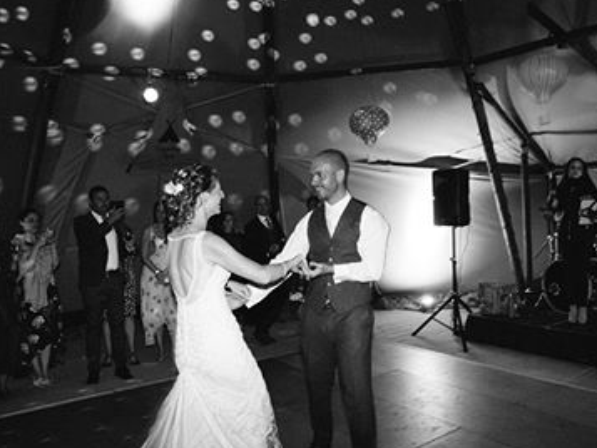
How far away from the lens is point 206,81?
6.83m

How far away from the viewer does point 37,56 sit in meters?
5.73

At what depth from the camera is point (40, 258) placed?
4732 millimetres

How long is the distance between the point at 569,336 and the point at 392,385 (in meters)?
1.87

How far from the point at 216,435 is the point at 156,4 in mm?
5107

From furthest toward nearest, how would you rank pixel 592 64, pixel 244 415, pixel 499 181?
pixel 499 181, pixel 592 64, pixel 244 415

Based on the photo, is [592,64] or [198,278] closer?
[198,278]

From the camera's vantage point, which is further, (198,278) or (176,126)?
(176,126)

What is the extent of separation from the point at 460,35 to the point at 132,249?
14.5ft

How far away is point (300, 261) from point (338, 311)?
0.32 meters

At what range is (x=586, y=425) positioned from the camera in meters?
2.93

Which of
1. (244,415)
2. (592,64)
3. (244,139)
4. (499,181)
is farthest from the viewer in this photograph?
(244,139)

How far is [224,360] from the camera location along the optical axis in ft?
7.59

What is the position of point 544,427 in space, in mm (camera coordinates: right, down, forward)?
(1644, 1360, 2958)

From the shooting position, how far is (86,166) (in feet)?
21.2

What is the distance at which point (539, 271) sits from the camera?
8.12 meters

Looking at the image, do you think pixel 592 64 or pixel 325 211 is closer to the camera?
pixel 325 211

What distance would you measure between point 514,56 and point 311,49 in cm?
259

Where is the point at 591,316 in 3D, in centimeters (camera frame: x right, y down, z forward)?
(319, 101, 481)

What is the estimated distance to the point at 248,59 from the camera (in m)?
6.85

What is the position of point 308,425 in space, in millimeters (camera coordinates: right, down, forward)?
(83, 1432, 3371)

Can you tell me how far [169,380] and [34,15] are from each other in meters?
3.91

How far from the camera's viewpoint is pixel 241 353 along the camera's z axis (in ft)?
7.73
